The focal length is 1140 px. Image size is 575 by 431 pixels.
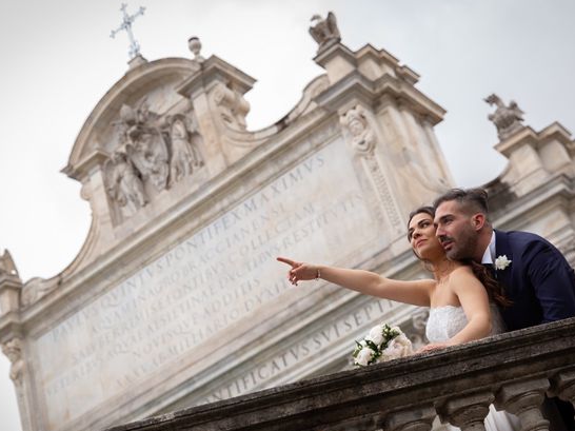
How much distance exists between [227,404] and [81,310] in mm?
17595

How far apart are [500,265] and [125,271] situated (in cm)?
1638

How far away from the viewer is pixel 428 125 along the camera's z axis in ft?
64.3

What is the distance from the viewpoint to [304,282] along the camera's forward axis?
720 inches

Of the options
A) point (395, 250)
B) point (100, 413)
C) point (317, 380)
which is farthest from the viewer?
point (100, 413)

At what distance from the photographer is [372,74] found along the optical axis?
18.9m

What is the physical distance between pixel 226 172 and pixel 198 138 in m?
1.52

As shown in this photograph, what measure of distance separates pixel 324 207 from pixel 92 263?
526 cm

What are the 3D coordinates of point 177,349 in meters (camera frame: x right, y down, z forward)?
(-1.91, 2.32, 19.80)

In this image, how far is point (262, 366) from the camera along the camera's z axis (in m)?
17.9

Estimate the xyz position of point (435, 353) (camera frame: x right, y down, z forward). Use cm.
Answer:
(61, 57, 471)

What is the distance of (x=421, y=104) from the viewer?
19304 millimetres

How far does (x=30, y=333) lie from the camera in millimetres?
22322

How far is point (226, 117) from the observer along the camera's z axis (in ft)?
68.2

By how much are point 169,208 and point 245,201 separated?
5.56 ft

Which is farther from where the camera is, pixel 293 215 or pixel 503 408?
pixel 293 215

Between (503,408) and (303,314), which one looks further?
(303,314)

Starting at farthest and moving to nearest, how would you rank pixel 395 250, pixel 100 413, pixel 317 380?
pixel 100 413, pixel 395 250, pixel 317 380

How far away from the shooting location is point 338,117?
18622 millimetres

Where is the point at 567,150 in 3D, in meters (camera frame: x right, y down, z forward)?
(4.49, -1.05, 18.30)

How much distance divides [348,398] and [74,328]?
17654 mm

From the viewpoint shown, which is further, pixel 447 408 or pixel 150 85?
pixel 150 85

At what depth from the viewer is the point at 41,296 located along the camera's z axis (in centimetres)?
2216
